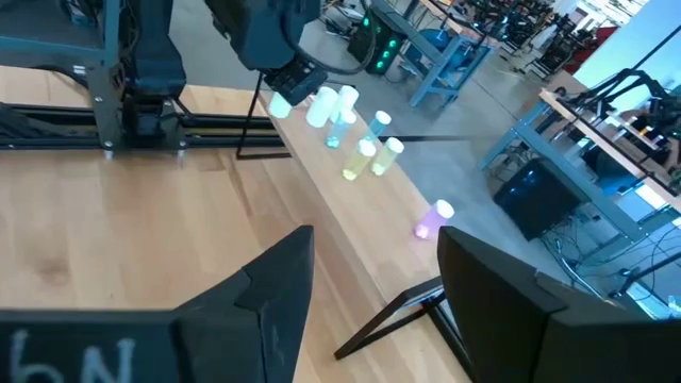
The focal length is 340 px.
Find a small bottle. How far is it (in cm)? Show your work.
Pixel: (365, 152)
Edges: (348, 179), (371, 140)
Span in the image = sqrt((371 - 348)**2 + (179 - 140)**2) = 45 px
True span ~ 6.8 cm
Depth = focal length * true span / span in the image = 340 * 6.8 / 45 = 51.4 cm
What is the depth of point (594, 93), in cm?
290.9
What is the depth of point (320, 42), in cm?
382.6
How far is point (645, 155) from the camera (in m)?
2.614
